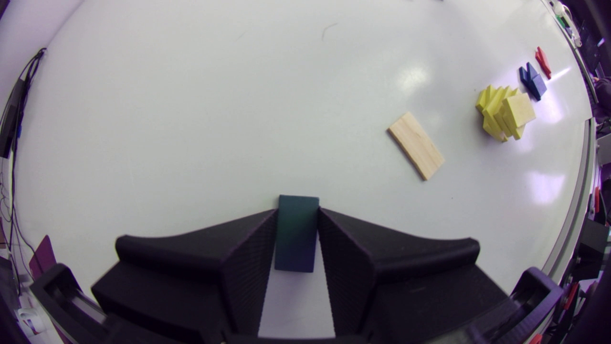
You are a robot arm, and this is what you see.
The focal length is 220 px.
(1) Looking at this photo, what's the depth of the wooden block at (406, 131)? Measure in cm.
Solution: 11.7 cm
